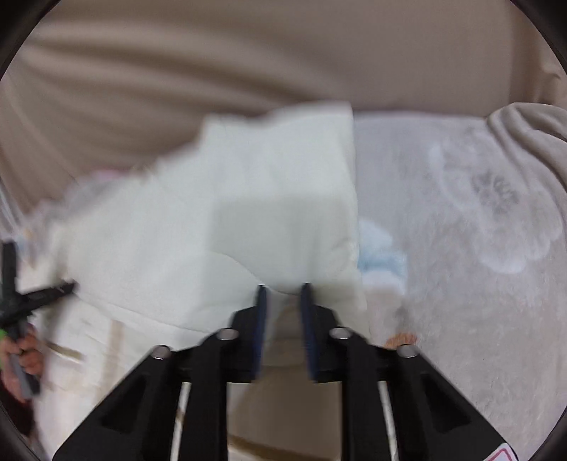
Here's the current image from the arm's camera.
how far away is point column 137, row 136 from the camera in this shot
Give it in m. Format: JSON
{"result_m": 0.28}
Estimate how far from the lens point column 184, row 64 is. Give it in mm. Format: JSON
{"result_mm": 187}
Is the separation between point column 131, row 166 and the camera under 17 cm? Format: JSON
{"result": false}
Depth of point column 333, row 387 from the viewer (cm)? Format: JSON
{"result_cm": 12}
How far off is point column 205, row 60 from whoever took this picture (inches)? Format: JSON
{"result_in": 7}
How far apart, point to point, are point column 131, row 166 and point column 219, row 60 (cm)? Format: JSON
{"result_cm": 28}
